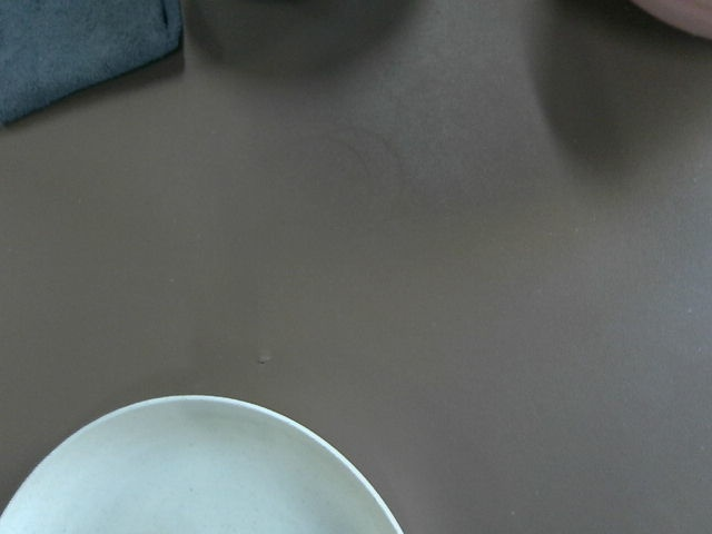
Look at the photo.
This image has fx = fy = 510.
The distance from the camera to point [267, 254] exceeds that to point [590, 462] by 4.4 centimetres.
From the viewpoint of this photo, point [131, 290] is 27.3 centimetres away.
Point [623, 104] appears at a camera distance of 24.2 centimetres.
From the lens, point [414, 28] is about 26.9 centimetres away.
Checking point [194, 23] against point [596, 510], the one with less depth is point [596, 510].
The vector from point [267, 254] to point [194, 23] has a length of 14.5 centimetres.
